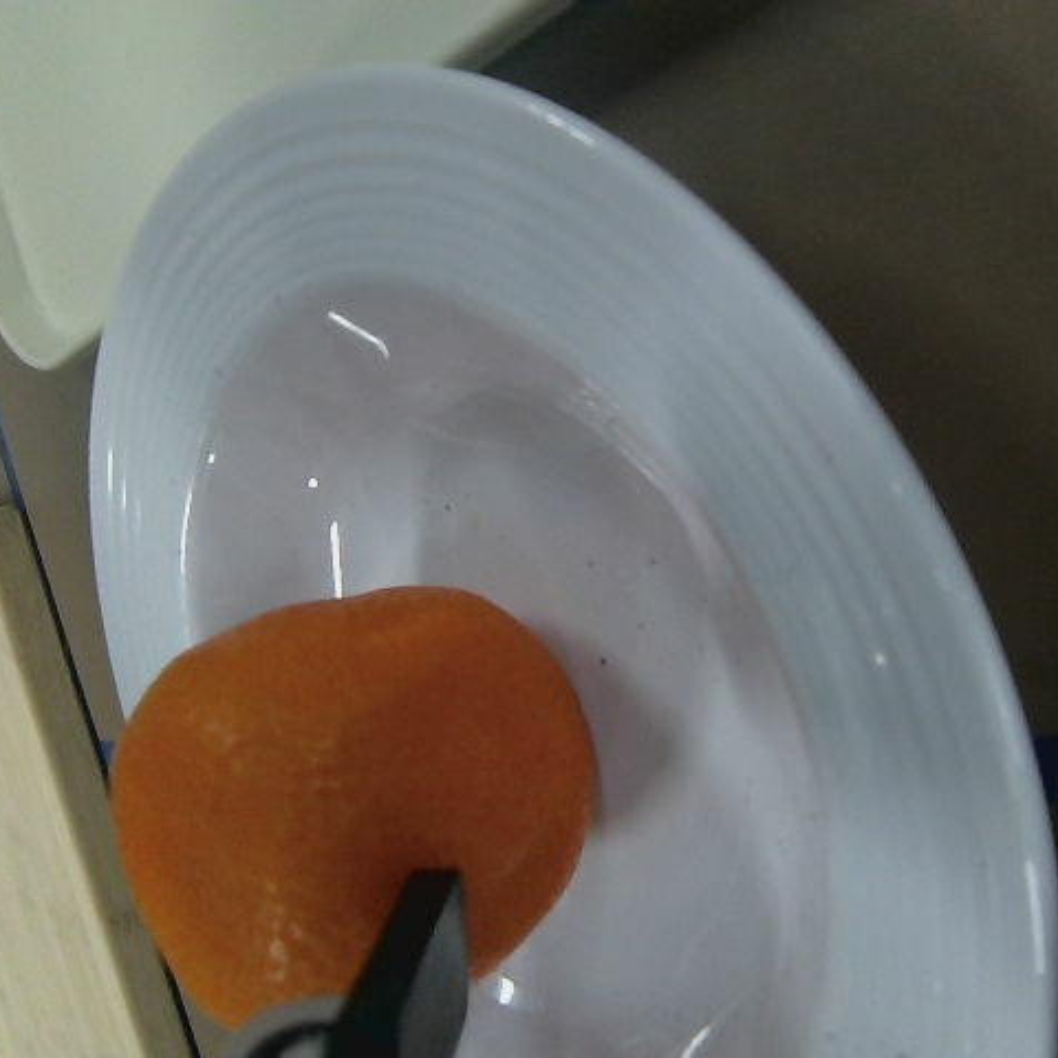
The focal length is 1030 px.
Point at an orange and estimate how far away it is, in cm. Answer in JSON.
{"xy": [338, 748], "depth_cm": 13.8}
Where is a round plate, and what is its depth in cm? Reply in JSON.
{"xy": [430, 340], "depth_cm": 16.7}
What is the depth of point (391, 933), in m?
0.128
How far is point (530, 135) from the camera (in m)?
0.126
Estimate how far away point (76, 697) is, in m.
0.364
